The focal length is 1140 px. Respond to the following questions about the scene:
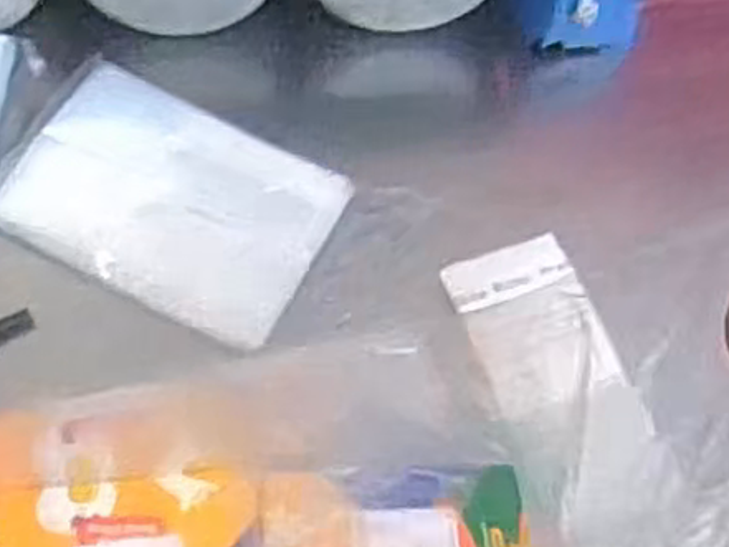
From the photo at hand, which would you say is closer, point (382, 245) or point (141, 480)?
point (141, 480)

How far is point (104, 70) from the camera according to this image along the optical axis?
0.58 metres

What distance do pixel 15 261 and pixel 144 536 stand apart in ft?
0.61

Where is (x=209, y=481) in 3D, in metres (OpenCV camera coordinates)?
(-0.059, 0.078, 0.427)

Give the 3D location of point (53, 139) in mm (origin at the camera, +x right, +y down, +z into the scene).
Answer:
(-156, -67, 564)

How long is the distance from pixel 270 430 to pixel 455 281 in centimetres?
14.3

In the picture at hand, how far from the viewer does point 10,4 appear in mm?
565

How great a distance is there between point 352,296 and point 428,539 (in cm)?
15.4

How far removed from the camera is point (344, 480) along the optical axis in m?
0.43

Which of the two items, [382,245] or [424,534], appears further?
[382,245]

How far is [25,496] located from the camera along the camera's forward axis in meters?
0.41

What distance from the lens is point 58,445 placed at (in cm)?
42.6

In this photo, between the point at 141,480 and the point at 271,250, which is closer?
the point at 141,480

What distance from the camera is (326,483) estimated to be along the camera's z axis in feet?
1.41

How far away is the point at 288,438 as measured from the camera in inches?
17.42

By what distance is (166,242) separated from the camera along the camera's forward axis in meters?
0.56

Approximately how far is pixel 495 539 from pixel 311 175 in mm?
218

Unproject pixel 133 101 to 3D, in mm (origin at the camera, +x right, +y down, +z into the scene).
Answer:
(-119, -89, 579)

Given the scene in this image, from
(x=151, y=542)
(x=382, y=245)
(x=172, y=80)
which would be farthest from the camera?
(x=172, y=80)

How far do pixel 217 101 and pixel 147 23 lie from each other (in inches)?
2.41

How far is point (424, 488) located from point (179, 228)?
198mm

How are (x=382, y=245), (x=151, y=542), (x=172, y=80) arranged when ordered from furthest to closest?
(x=172, y=80)
(x=382, y=245)
(x=151, y=542)

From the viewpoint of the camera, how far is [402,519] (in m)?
0.42
